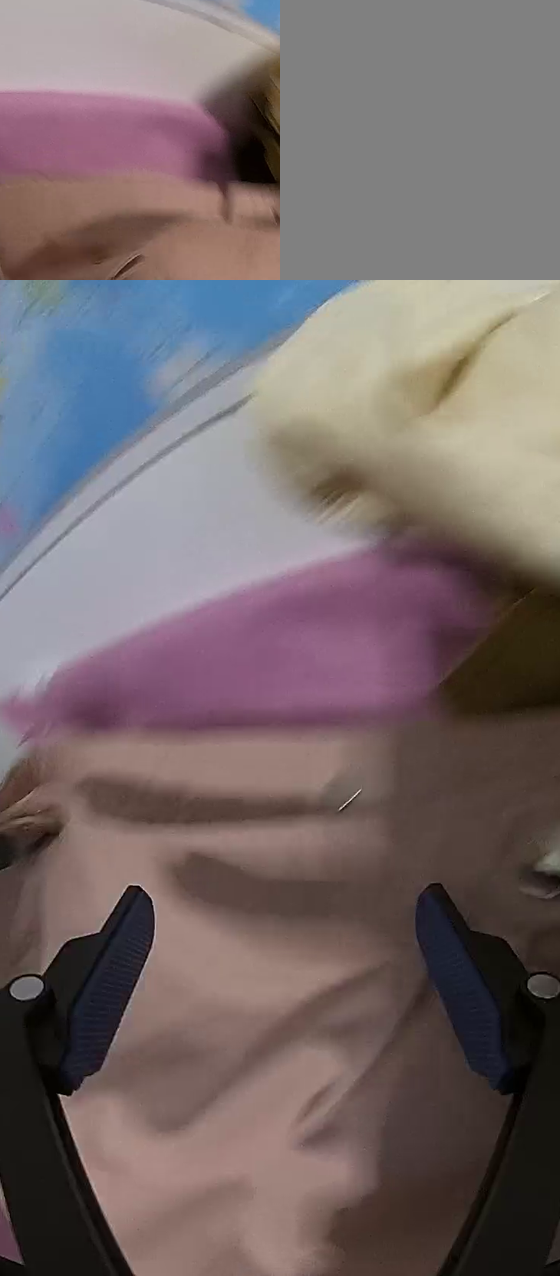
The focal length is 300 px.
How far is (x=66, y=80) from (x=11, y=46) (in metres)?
0.06

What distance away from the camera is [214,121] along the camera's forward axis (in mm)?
332

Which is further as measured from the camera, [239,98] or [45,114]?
[239,98]

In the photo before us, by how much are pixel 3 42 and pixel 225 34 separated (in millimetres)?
201

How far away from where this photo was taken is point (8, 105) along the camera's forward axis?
221 millimetres

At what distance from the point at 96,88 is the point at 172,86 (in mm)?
78

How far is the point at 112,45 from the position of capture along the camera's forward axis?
0.792ft

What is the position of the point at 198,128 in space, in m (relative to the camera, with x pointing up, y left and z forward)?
(0.015, -0.064, 0.323)

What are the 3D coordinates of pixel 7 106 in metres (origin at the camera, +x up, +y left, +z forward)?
(0.030, 0.104, 0.221)

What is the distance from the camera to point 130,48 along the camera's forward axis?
25.0cm

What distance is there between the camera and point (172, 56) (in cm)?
27.3

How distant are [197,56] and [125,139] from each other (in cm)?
11.1

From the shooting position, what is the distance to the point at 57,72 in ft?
0.78

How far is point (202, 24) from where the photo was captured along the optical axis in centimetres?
25.9

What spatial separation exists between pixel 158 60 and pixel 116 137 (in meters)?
0.08

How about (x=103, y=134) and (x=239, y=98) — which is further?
(x=239, y=98)

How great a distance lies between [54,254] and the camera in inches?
5.08

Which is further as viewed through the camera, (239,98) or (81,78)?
(239,98)

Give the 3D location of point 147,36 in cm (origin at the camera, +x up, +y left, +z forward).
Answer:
(9.0, -1.1, 24.9)

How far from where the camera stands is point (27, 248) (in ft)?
0.40

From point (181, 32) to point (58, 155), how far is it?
15.9 centimetres
